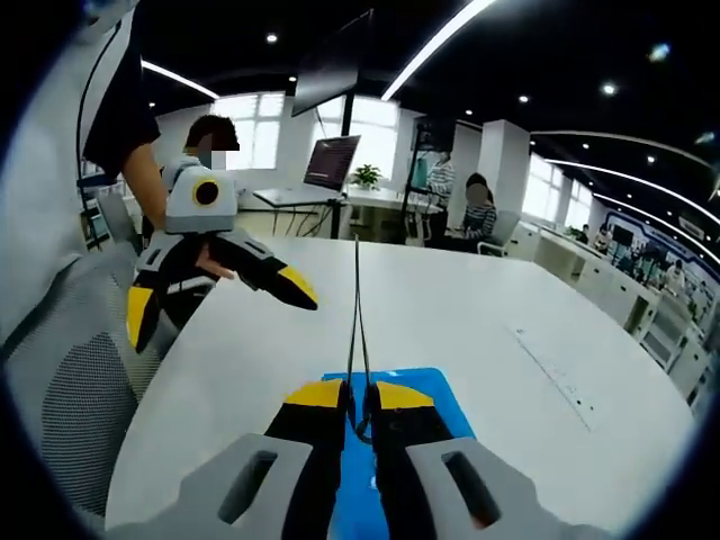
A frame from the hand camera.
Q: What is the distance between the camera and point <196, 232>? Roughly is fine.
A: 19 centimetres.
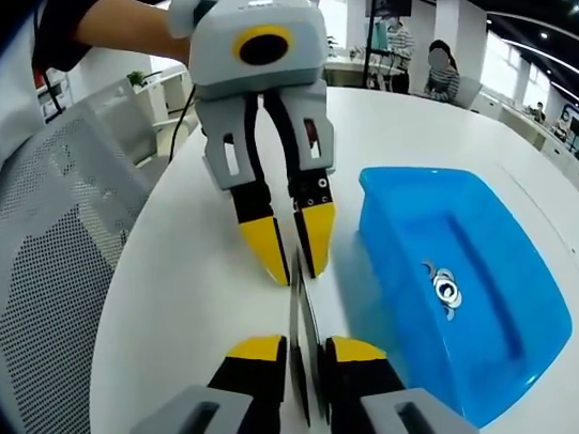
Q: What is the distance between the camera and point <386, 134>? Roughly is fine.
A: 33 centimetres.
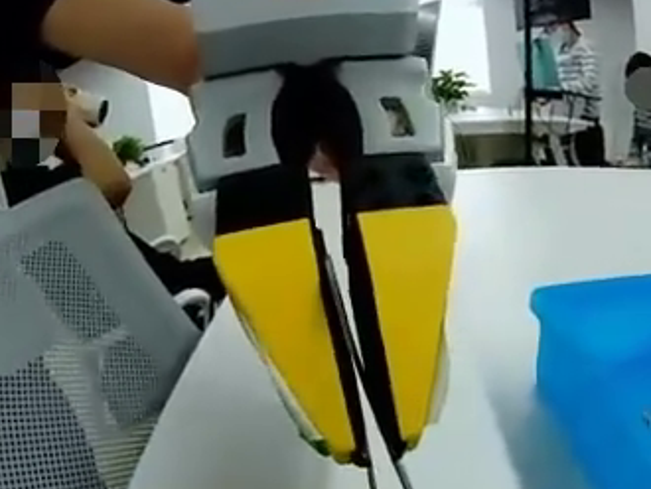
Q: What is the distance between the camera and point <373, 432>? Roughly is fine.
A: 18 centimetres.
